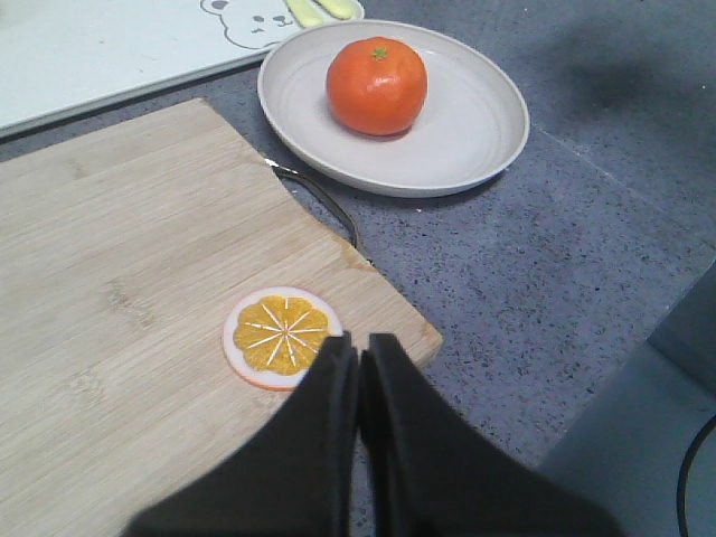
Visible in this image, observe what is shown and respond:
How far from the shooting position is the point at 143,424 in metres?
0.238

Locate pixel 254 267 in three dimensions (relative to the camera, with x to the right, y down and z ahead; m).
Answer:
(-0.057, 0.013, 0.297)

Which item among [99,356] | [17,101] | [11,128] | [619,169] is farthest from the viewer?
[619,169]

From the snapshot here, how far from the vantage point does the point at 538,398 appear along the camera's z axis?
0.290m

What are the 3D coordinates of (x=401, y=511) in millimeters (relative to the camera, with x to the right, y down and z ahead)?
(5, 34, 70)

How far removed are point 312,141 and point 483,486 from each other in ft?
1.132

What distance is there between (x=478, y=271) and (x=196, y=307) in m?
0.169

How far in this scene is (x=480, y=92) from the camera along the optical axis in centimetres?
44.9

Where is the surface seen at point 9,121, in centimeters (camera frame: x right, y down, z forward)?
(-21.8, -7.6, 34.5)

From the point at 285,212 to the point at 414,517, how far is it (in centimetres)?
27.5

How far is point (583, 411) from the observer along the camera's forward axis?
290 millimetres

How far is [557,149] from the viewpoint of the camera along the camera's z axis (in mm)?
431

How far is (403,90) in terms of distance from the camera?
1.217 ft

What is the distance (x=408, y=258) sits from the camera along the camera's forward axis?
33.8 centimetres

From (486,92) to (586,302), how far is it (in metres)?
0.196

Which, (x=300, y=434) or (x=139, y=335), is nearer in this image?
(x=300, y=434)

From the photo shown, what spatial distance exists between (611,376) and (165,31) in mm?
412

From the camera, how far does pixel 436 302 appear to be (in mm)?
320

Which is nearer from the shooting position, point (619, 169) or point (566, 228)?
point (566, 228)

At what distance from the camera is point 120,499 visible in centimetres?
21.9

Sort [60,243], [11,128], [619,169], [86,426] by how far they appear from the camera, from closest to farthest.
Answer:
[86,426], [60,243], [11,128], [619,169]

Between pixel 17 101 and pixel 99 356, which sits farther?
pixel 17 101

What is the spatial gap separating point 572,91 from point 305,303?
1.118ft
